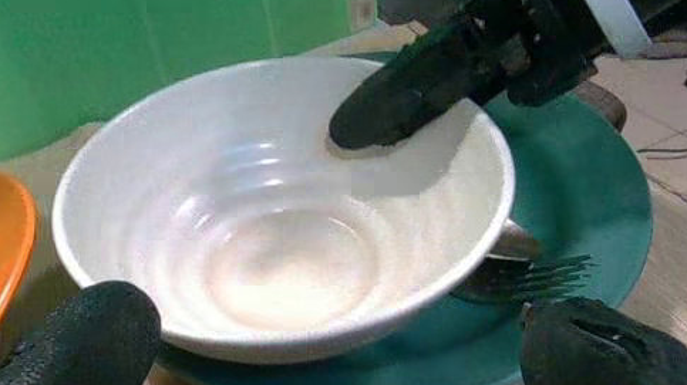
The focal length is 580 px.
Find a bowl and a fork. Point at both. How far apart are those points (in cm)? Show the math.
Bowl: at (278, 247), depth: about 24.6 cm
Fork: at (499, 280), depth: about 22.1 cm
Offset across the image: about 8.6 cm
Depth offset = 24.6 - 22.1 = 2.5 cm
Distance = sqrt(offset across the image^2 + depth offset^2) = sqrt(8.6^2 + 2.5^2) = 9.0 cm
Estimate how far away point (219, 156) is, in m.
0.256
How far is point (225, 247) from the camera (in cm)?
24.8
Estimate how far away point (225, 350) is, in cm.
15.1
